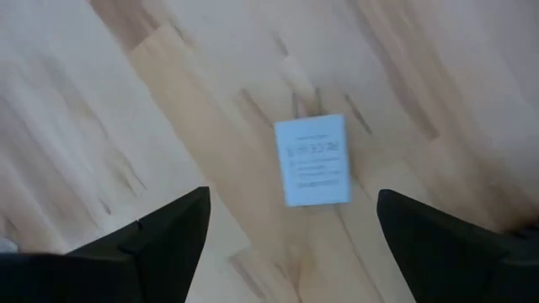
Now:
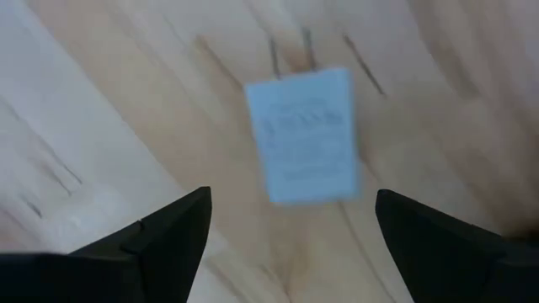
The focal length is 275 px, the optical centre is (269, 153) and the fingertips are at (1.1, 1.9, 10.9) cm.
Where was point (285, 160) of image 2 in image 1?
[299, 174]
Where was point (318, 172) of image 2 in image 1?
[322, 184]
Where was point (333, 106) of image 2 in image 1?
[334, 139]
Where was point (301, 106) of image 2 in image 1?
[312, 138]
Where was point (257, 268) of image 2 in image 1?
[273, 266]
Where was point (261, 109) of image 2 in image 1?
[284, 139]
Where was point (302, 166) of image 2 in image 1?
[311, 179]
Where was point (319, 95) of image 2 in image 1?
[324, 132]
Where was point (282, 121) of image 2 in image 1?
[298, 148]
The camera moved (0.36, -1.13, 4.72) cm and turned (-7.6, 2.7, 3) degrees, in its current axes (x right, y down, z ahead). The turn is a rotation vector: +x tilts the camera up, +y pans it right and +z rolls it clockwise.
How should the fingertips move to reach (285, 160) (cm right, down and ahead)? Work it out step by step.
In image 1: (299, 174)
Lens distortion: small
Without the rotation = (299, 174) rotated by (7.6, -2.7, -3) degrees = (286, 136)
Parallax in y = 136 − 160 = -24 px
Pixels from centre = 136 − 153 = -17 px
Depth = (focal length × move down − pixels from centre × move ahead) / parallax = (275 × (-1.13) − (-17) × 4.72) / (-24) = (-310.75 − (-80.24)) / (-24) = -230.51 / (-24) = 9.6 cm
Right of the camera = (x − centre x) × depth / focal length = (285 − 269) × 9.6 / 275 = 0.6 cm
Down from the camera = (y − centre y) × depth / focal length = (160 − 153) × 9.6 / 275 = 0.2 cm
From the fingertips = (right, down, depth) − fingertips = (0.6, 0.2, 9.6) − (1.1, 1.9, 10.9) = (-0.5, -1.7, -1.3) cm
Between the fingers? no
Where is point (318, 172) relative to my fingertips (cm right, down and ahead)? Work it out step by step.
In image 1: (322, 184)
Lens distortion: small
Without the rotation = (322, 184) rotated by (7.6, -2.7, -3) degrees = (309, 145)
Parallax in y = 145 − 172 = -27 px
Pixels from centre = 145 − 153 = -8 px
Depth = (focal length × move down − pixels from centre × move ahead) / parallax = (275 × (-1.13) − (-8) × 4.72) / (-27) = (-310.75 − (-37.76)) / (-27) = -272.99 / (-27) = 10.1 cm
Right of the camera = (x − centre x) × depth / focal length = (318 − 269) × 10.1 / 275 = 1.8 cm
Down from the camera = (y − centre y) × depth / focal length = (172 − 153) × 10.1 / 275 = 0.7 cm
From the fingertips = (right, down, depth) − fingertips = (1.8, 0.7, 10.1) − (1.1, 1.9, 10.9) = (0.7, -1.2, -0.8) cm
Between the fingers? maybe
